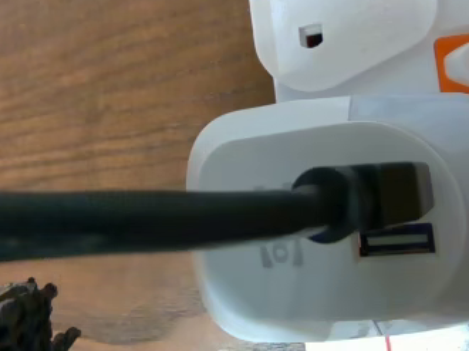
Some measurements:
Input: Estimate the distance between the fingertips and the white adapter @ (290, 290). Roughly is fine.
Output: Approximately 1 centimetre.
